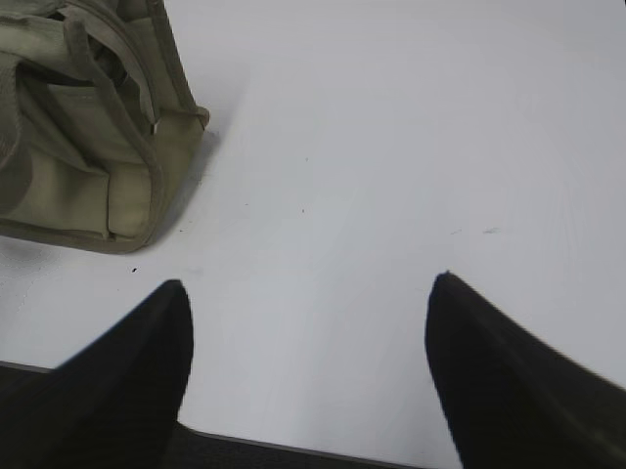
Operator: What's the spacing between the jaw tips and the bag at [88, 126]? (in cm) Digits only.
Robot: 26.0
